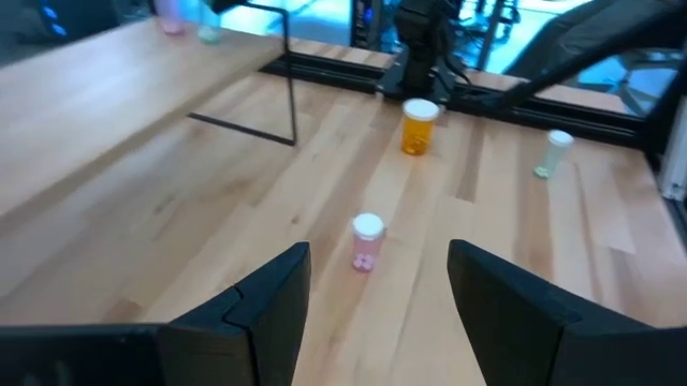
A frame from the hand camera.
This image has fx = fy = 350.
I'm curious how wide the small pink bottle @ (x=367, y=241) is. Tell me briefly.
Measured across, the small pink bottle @ (x=367, y=241) comes to 1.0 in.
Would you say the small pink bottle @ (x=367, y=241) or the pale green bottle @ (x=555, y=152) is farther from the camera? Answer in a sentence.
When the small pink bottle @ (x=367, y=241) and the pale green bottle @ (x=555, y=152) are compared by camera distance, the farther is the pale green bottle.
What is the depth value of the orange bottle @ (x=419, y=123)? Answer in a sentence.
In this image, the depth of the orange bottle @ (x=419, y=123) is roughly 18.2 in.
